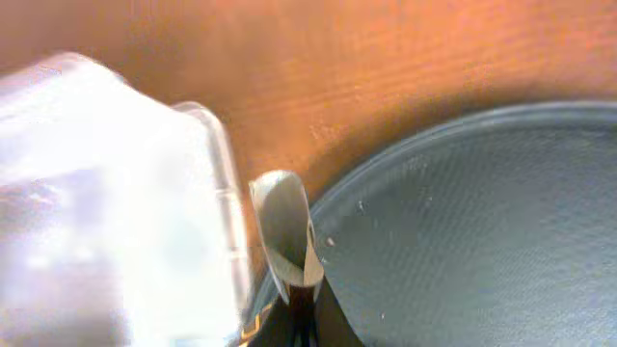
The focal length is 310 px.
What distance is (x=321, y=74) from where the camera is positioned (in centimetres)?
24.6

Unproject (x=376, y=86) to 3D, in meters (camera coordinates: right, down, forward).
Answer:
(0.050, -0.066, 0.233)

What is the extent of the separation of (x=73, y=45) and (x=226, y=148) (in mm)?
231

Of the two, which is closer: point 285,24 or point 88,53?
point 285,24

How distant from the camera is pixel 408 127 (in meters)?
0.223

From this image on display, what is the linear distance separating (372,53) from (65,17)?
1.124ft

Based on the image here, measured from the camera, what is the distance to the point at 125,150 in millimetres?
291

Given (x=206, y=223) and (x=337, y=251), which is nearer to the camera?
(x=337, y=251)

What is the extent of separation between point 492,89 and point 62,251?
405 millimetres

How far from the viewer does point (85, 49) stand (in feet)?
1.072

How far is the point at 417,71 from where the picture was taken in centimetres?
22.5

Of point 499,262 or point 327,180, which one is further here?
point 327,180

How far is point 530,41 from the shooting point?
0.671 ft

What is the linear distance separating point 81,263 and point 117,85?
0.178 meters

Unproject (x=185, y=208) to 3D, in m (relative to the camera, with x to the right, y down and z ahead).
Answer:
(-0.106, 0.029, 0.269)

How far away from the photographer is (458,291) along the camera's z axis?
0.658 feet

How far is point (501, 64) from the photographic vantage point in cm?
20.9

